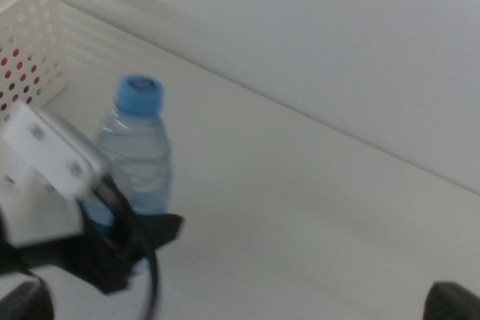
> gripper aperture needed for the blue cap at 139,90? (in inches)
1.1
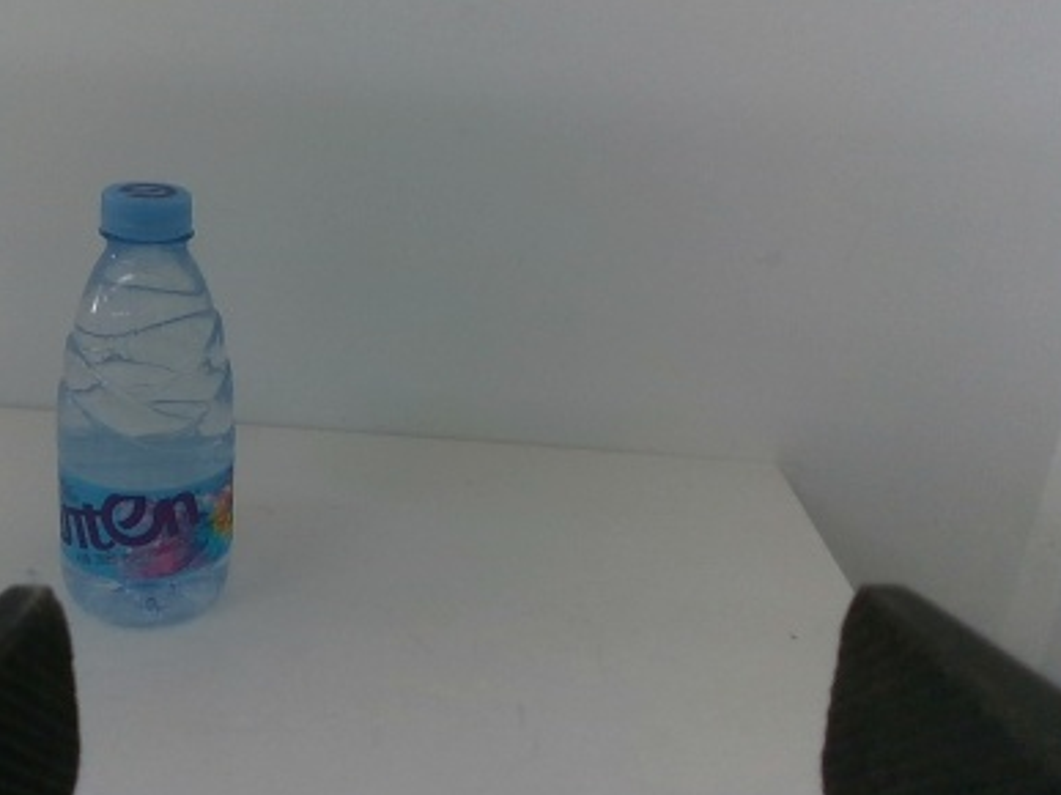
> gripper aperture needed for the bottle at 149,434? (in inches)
2.5
